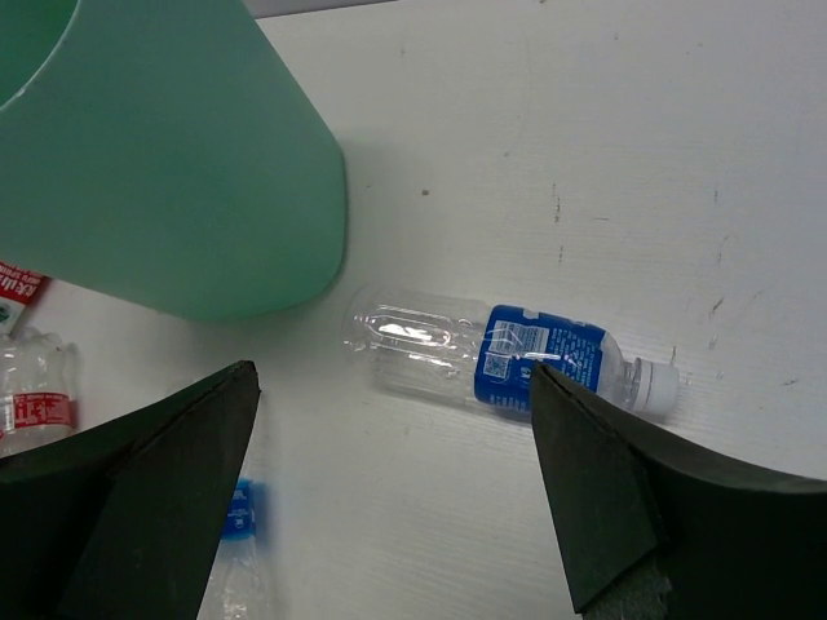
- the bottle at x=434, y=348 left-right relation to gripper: Right.
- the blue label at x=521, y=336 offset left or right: Right by 0.070 m.
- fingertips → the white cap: 0.207 m.
